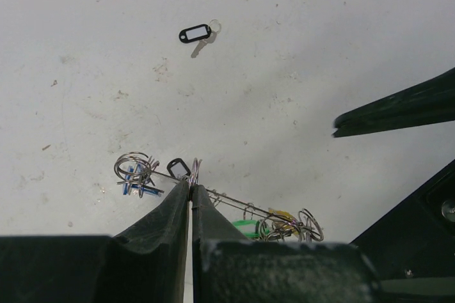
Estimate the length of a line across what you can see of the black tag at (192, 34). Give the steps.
True span: about 4.9 cm
Edge pixels: (179, 38), (211, 29)
Span in pixels = sqrt((211 - 179)^2 + (38 - 29)^2) = 33 px
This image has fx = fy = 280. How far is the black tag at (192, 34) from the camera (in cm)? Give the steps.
Distance = focal length * true span / span in pixels = 280 * 4.9 / 33 = 41.6 cm
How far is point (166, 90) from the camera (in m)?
0.394
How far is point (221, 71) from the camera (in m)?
0.401
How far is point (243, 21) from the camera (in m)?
0.413
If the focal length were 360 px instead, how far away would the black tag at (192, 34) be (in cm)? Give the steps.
Distance = focal length * true span / span in pixels = 360 * 4.9 / 33 = 53.5 cm
